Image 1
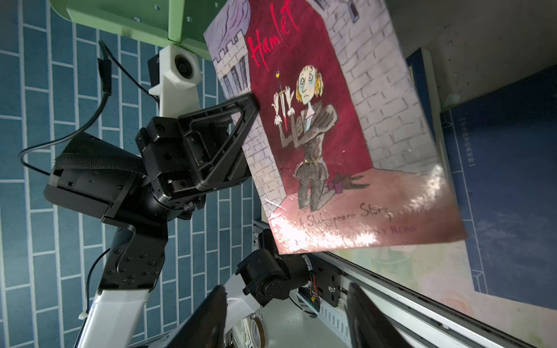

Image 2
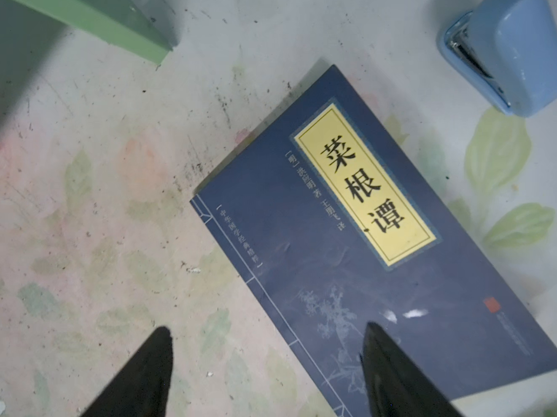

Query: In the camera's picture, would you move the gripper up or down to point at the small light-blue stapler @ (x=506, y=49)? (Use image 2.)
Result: up
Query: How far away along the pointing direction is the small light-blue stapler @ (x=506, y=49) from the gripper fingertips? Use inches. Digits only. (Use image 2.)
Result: 3.0
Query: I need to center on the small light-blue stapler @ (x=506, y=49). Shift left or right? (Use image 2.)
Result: right
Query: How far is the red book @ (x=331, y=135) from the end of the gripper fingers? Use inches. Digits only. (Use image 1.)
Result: 3.4
